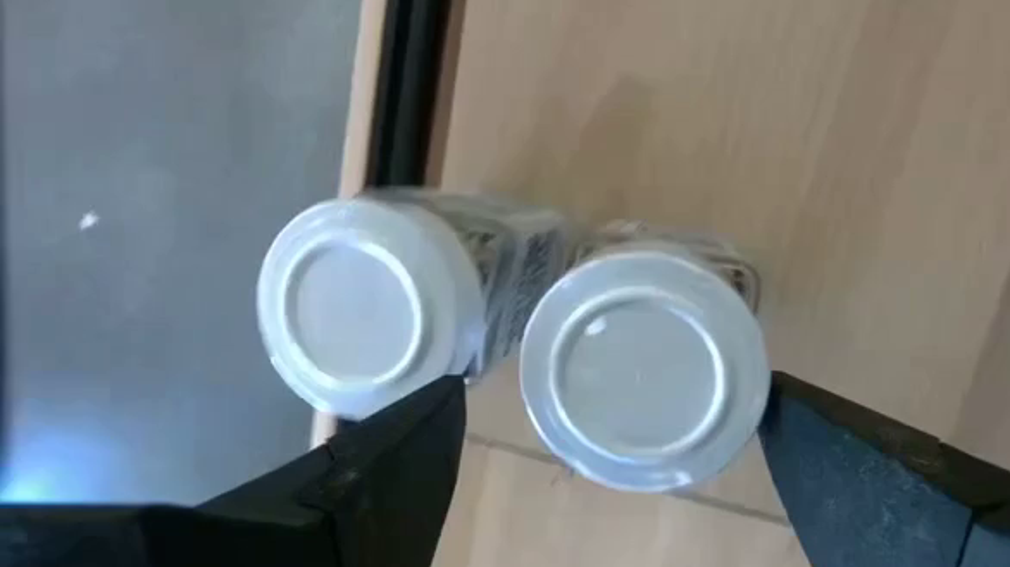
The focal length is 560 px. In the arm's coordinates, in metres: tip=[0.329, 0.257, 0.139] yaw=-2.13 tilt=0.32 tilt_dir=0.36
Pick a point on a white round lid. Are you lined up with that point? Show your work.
White round lid: at (645, 369)
Where the gripper would land: (606, 396)
Offset right in the picture ≈ 0.009 m
Offset up in the picture ≈ 0.009 m
Picture right, in the arm's axes = (cos(yaw), sin(yaw)) = (cos(-2.13), sin(-2.13)) = (-0.531, -0.848)
Picture up, in the arm's axes = (-sin(yaw), cos(yaw)) = (0.848, -0.531)
Move = offset right × picture right + offset up × picture up = 0.009 × (-0.531, -0.848) + 0.009 × (0.848, -0.531) = (0.003, -0.012) m
Target = tip + move = (0.329, 0.257) + (0.003, -0.012) = (0.332, 0.245) m
Length of the move = √(0.003² + (-0.012)²) = 0.012 m
Lined up (within 0.02 m)? 0.012 < 0.02, so yes
